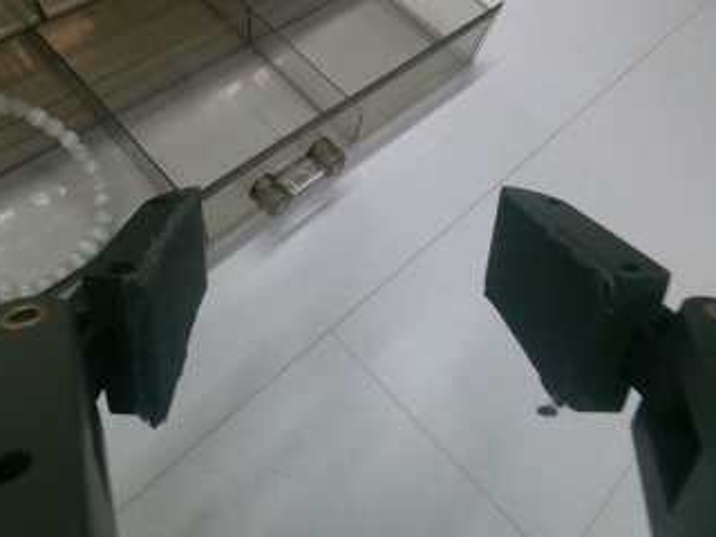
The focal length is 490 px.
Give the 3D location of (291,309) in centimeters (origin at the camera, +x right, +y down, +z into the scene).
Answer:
(-2.2, 1.3, 15.7)

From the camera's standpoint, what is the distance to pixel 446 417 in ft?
0.49

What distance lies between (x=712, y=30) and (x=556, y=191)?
0.15 meters

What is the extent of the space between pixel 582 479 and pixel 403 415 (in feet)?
0.18

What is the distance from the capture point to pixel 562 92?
225 millimetres

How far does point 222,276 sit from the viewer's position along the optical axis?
0.520 ft

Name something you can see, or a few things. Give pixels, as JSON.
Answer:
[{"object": "white bead bracelet", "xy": [1, 195]}, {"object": "small clear handle", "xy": [296, 177]}]

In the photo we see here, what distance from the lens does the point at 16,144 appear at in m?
0.16

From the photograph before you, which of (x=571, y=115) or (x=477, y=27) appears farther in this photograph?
(x=571, y=115)

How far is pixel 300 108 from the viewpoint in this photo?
0.20 meters

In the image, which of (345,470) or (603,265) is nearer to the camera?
(603,265)

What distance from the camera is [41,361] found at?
62mm

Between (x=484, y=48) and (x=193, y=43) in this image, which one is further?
(x=484, y=48)

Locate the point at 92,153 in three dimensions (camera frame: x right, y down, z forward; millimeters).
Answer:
(-97, -42, 169)

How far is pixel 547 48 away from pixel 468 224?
114 mm

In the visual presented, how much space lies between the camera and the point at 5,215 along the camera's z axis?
154 millimetres

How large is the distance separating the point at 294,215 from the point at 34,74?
99 mm

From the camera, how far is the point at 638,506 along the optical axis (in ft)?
0.49
